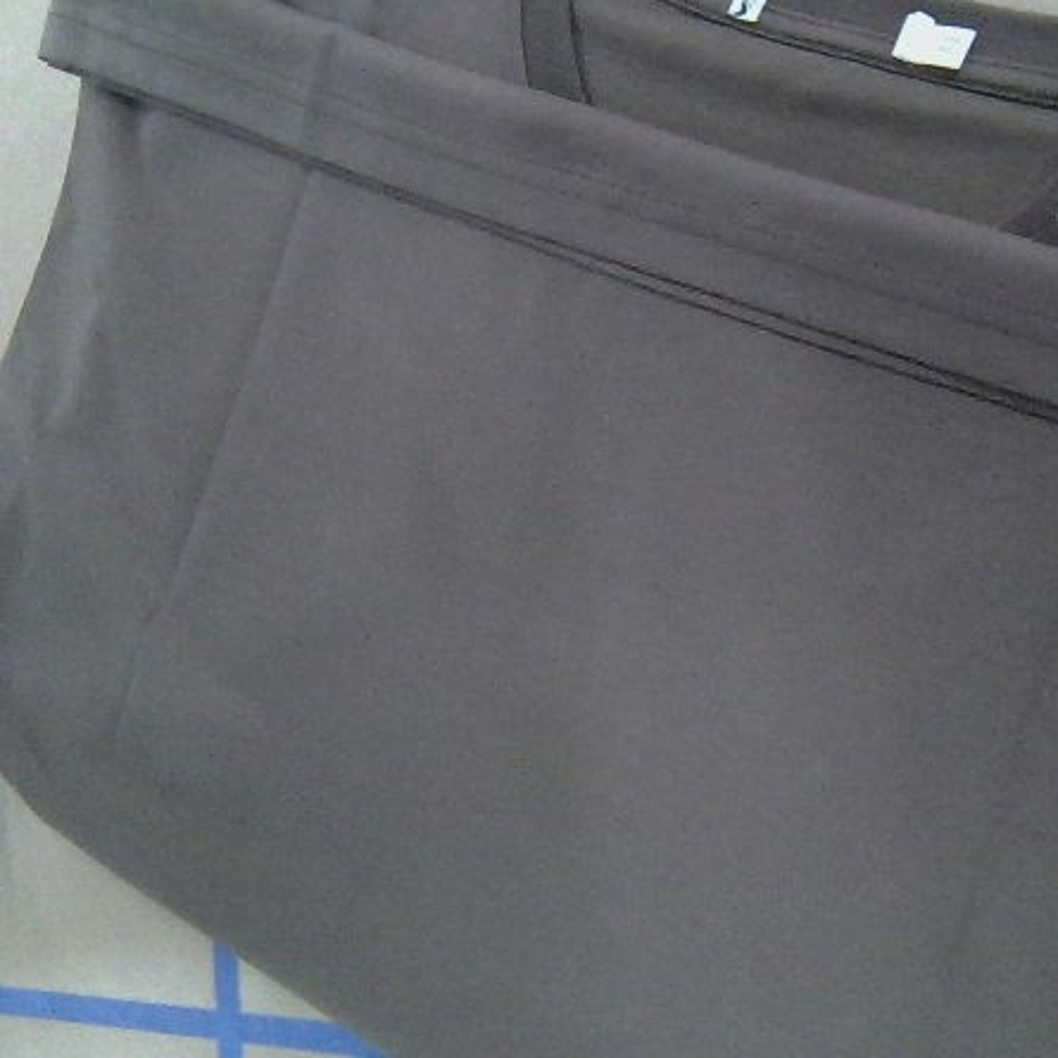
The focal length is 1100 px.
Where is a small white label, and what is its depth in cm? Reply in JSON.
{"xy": [923, 41], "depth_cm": 29.9}
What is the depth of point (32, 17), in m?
0.393
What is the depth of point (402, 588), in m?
0.340
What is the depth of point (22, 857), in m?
0.387
